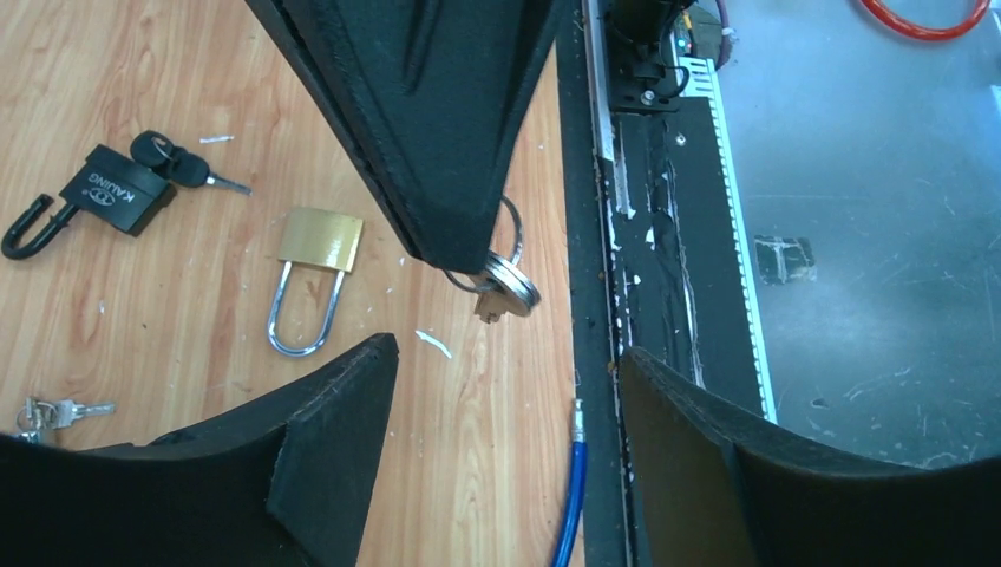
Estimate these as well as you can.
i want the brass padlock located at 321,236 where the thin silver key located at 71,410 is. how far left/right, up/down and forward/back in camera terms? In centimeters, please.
left 15.4, down 12.3, back 4.9

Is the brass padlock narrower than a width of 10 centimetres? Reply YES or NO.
YES

